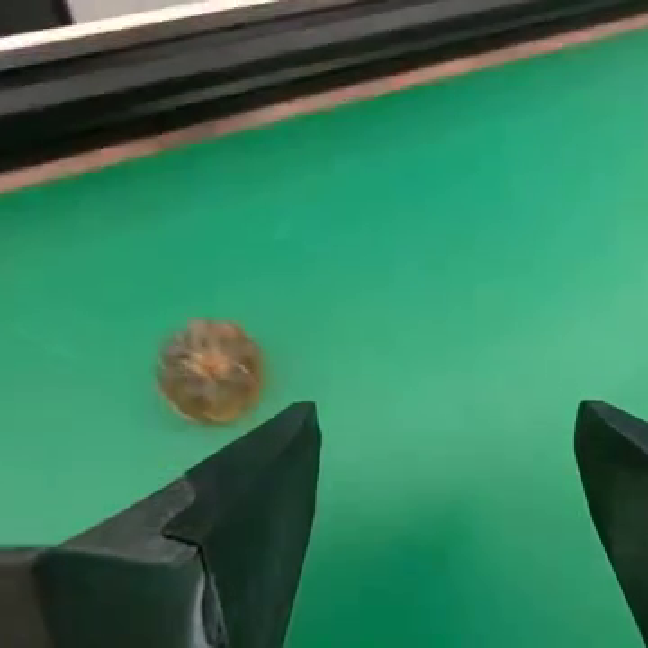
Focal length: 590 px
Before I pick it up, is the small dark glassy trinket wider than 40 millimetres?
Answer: No
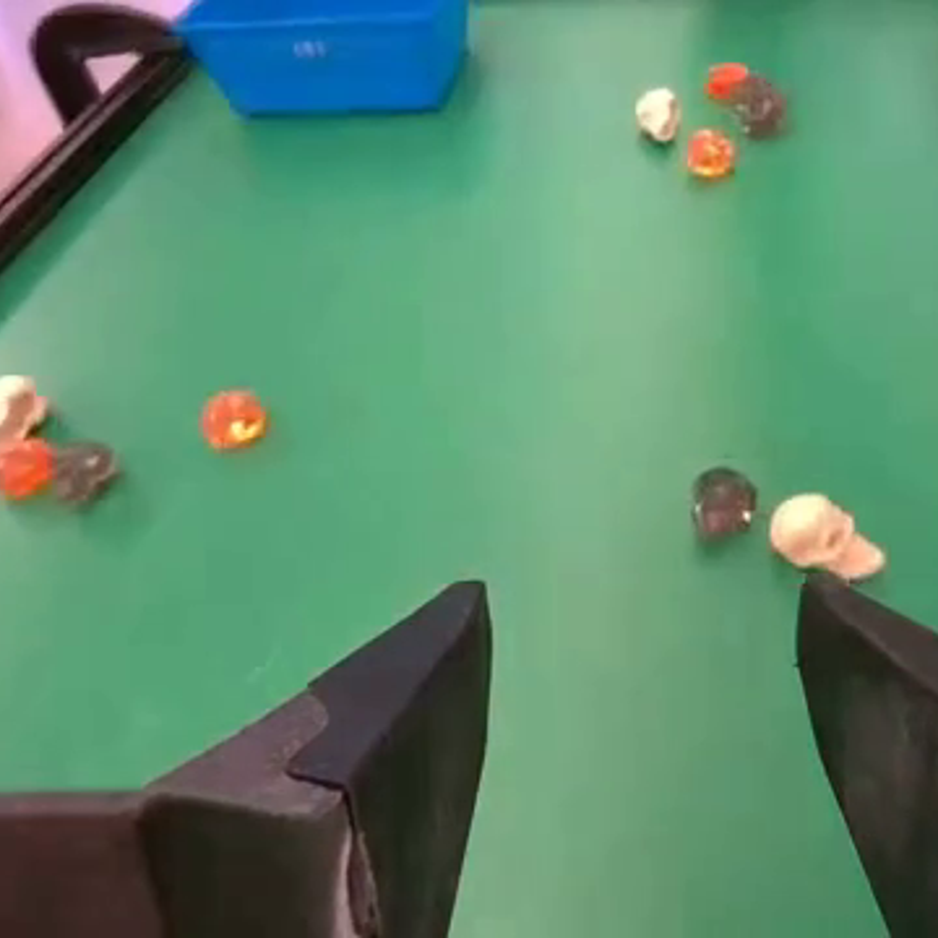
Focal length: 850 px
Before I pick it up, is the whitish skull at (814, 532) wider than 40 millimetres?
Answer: No
